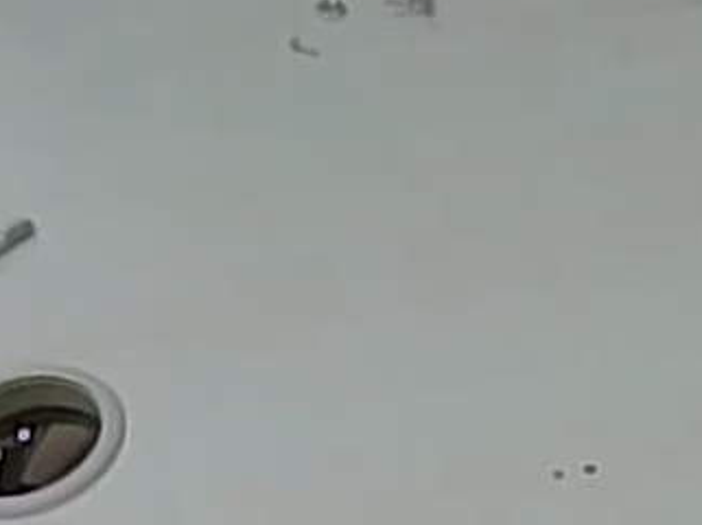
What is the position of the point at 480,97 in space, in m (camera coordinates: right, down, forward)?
(0.054, -0.069, 0.675)

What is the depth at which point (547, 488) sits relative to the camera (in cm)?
53.5

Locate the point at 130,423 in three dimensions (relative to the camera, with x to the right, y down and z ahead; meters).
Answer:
(-0.075, 0.055, 0.564)

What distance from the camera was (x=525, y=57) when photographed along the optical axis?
2.257 ft

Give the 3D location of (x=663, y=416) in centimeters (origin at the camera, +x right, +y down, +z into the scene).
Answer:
(10.8, 5.3, 55.0)

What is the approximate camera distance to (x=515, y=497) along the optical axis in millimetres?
538

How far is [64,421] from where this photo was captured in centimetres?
56.4

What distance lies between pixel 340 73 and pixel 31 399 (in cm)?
20.9

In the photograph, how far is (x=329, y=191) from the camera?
0.64 meters

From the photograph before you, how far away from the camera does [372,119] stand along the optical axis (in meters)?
0.67

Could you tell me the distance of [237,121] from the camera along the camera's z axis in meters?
0.67

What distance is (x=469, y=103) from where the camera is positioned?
672 mm

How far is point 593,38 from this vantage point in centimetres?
69.1

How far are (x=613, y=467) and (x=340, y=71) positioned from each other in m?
0.24
